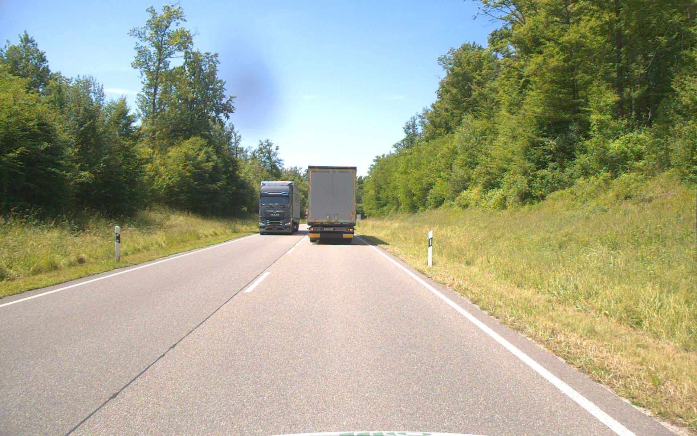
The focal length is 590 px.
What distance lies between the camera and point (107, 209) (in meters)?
34.3

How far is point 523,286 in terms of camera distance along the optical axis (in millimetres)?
13143

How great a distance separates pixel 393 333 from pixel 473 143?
134 ft

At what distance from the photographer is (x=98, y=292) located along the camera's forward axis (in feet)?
38.0

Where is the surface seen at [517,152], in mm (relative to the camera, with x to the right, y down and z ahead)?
(9097, -3285, 32553)

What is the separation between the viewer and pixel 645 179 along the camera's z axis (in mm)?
22623

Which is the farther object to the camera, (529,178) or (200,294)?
(529,178)

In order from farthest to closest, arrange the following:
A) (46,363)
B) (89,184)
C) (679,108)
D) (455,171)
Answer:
1. (455,171)
2. (89,184)
3. (679,108)
4. (46,363)

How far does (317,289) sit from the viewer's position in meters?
12.2

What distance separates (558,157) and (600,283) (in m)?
20.3

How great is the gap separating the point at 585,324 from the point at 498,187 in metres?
29.3

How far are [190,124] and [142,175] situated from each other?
29.7 m

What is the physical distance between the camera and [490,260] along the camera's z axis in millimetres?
16702

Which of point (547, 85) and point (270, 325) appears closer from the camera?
point (270, 325)

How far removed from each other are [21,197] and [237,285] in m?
17.2

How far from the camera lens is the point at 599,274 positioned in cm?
1108

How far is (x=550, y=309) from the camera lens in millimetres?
9554

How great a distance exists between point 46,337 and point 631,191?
750 inches

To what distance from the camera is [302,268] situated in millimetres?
17035

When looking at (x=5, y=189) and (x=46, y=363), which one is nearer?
(x=46, y=363)

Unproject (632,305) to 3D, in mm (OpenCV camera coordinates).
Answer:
(4072, 1267, 8567)

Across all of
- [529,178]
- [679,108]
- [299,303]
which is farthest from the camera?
[529,178]

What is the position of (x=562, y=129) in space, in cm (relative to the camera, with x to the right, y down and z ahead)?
(1090, -422, 3075)
